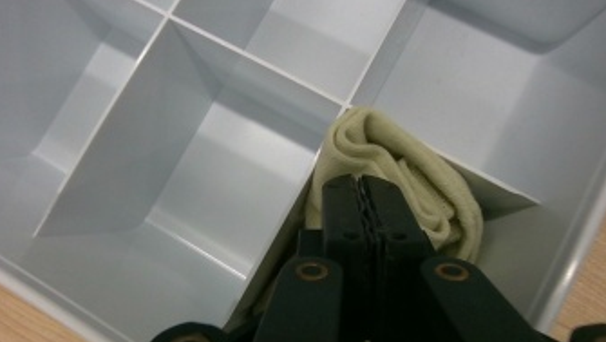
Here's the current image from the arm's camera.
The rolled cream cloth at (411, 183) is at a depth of 3.6 inches.
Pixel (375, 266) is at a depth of 2.9 inches.
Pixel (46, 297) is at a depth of 3.5 inches.
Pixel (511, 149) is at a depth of 5.7 inches.
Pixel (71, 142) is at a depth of 7.1 inches.
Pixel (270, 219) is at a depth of 6.4 inches.
